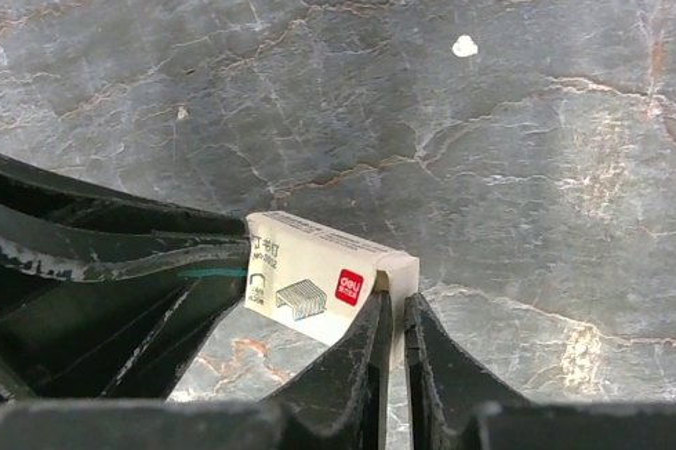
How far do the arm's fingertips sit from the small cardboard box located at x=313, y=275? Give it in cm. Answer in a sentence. The gap is 2.6 centimetres.
